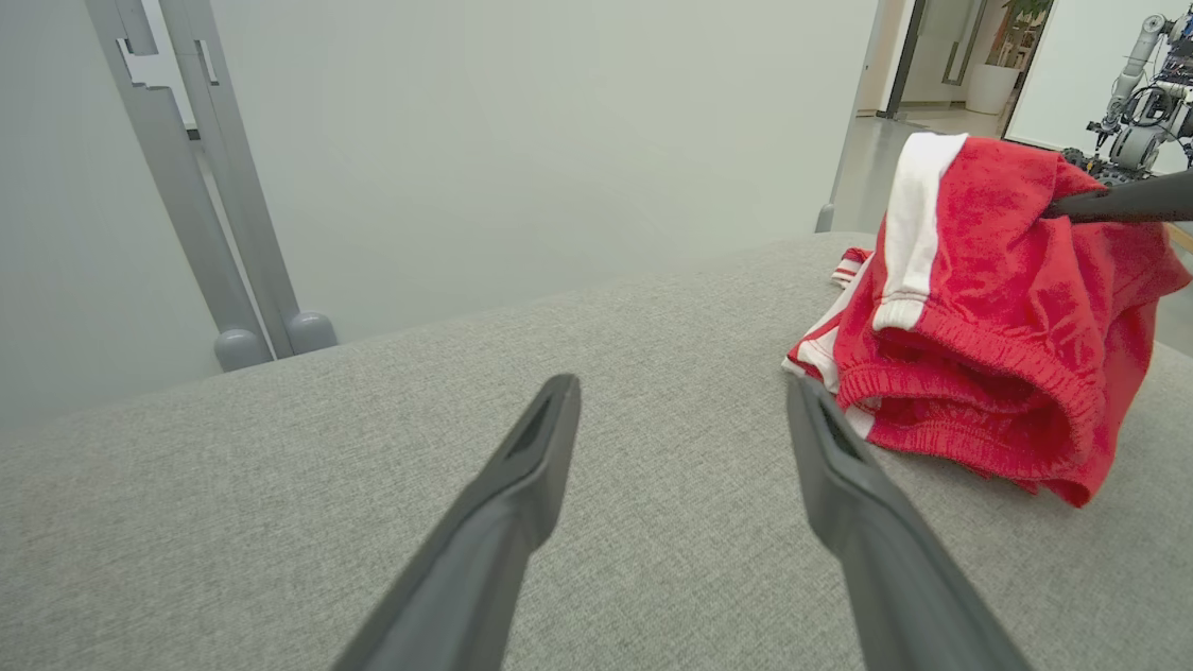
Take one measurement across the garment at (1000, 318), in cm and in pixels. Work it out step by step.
Physical size: about 15.5 cm
Edges: (926, 452), (1083, 172)
Apparent size = sqrt((1083 - 926)^2 + (452 - 172)^2) = 321 px
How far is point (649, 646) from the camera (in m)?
0.161
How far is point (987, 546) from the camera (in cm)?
20.9
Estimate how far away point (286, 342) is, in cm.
56.1
